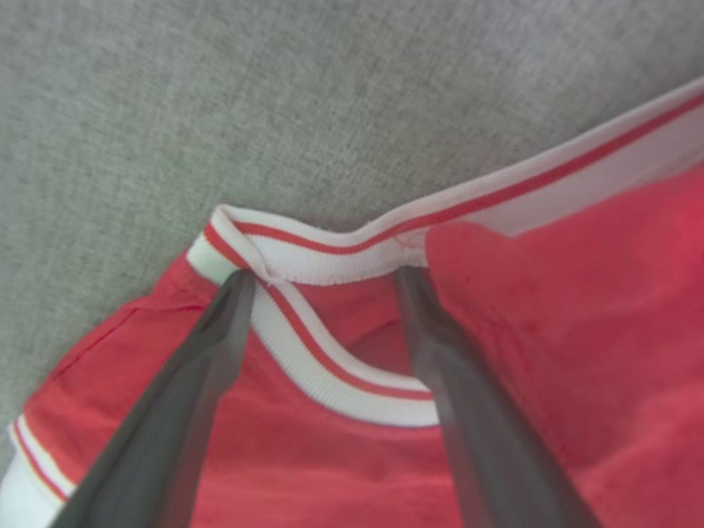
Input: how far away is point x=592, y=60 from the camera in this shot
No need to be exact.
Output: Depth: 7 centimeters.
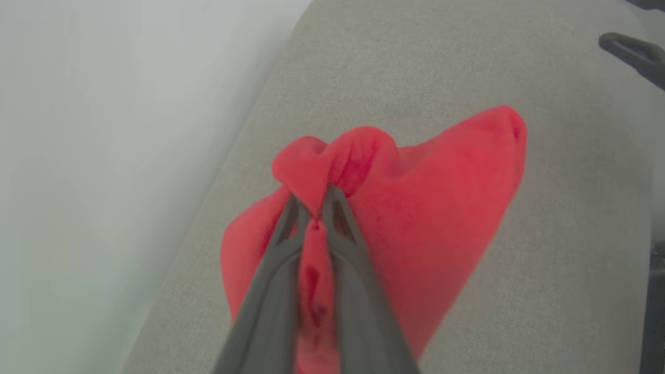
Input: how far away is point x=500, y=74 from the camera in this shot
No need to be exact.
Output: Depth: 41 centimeters.
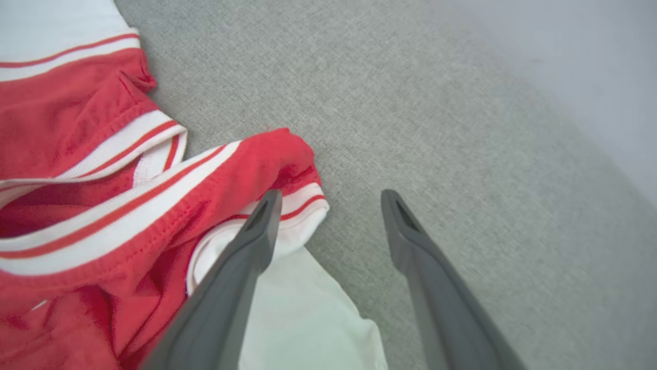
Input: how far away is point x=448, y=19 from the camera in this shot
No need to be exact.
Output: Depth: 20 centimeters.
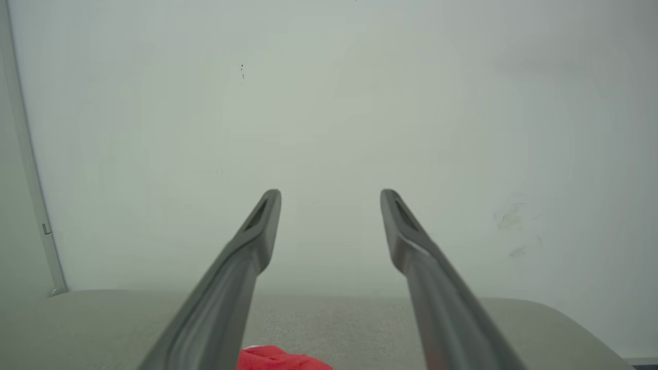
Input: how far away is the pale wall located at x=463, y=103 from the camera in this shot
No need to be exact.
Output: Depth: 53 centimeters.
